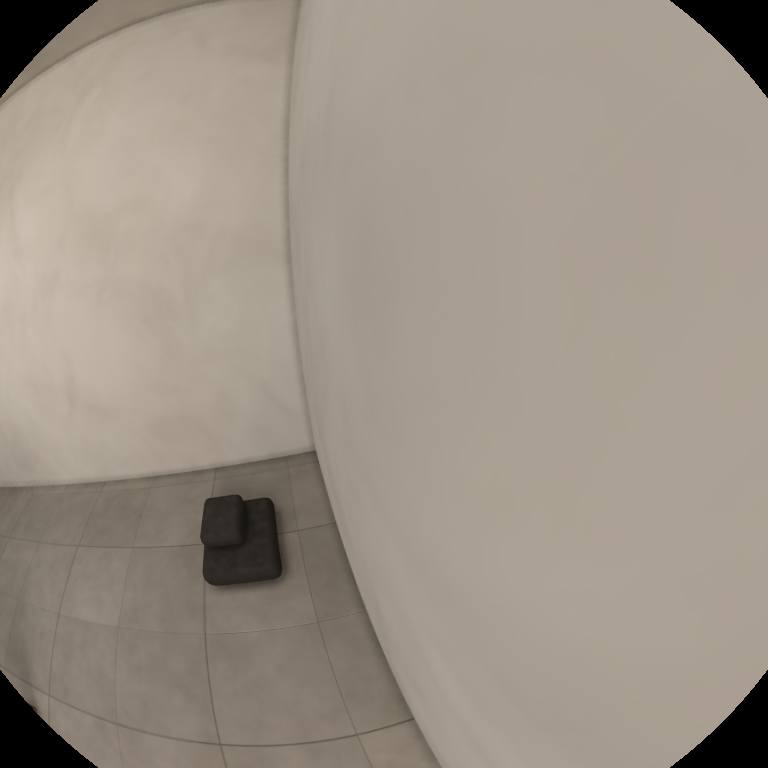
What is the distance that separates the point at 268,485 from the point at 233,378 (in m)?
0.548

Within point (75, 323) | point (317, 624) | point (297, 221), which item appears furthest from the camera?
point (75, 323)

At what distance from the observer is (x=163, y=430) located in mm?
1178

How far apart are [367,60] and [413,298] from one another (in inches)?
6.34

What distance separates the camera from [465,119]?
55mm

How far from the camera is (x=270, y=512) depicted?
105.3cm

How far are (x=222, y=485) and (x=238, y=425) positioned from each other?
0.331 metres

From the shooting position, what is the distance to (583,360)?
46 mm

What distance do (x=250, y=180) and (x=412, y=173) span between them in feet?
4.044

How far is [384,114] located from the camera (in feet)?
0.313

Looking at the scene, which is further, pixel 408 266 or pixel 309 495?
pixel 309 495

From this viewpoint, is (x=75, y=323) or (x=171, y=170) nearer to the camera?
(x=171, y=170)

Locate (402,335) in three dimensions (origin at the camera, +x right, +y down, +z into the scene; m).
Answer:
(0.008, -0.022, 0.128)

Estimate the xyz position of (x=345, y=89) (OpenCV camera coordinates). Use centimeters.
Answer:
(-2.9, -22.5, 13.6)

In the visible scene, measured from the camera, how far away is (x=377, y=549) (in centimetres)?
29.2

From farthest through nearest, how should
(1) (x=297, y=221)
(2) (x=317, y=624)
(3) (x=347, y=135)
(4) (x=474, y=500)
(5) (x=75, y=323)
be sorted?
(5) (x=75, y=323) > (2) (x=317, y=624) > (1) (x=297, y=221) > (3) (x=347, y=135) > (4) (x=474, y=500)

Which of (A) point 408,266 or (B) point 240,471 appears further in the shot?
(B) point 240,471

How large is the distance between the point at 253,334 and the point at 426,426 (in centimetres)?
123.9

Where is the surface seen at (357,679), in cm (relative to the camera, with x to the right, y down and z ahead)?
(-7.9, 87.6, 53.0)

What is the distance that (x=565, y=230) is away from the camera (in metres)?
0.042

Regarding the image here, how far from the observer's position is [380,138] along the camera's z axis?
0.348ft

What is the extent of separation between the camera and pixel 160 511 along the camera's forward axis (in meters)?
1.037

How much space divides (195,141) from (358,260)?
1316 mm
